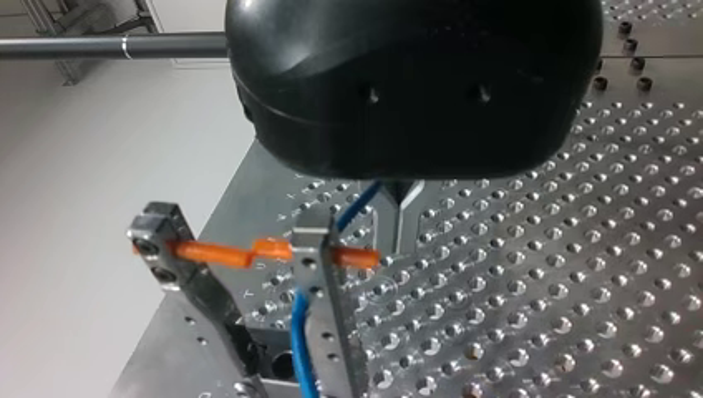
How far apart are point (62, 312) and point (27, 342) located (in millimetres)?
94

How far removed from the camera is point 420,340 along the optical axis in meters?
0.248

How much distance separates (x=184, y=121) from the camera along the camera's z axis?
5.632 feet

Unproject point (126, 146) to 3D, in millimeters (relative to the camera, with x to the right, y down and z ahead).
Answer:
(-749, -208, 1657)

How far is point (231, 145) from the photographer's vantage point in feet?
5.218

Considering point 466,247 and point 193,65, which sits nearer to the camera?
point 466,247

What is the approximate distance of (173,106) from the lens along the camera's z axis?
1.798 metres

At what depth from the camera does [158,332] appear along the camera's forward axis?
0.894 ft

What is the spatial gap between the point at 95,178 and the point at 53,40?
3.333 feet

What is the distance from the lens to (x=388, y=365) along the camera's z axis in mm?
241

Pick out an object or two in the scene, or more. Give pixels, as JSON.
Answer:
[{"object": "clipped post", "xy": [332, 330]}]

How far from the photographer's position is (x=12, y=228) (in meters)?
1.449

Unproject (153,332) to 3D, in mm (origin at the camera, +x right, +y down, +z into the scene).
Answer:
(-109, 66, 273)

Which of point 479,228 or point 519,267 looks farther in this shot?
point 479,228

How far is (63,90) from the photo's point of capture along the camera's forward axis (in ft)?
6.573

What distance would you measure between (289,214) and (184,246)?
0.795 ft

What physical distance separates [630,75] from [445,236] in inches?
8.60

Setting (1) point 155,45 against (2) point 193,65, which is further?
(2) point 193,65
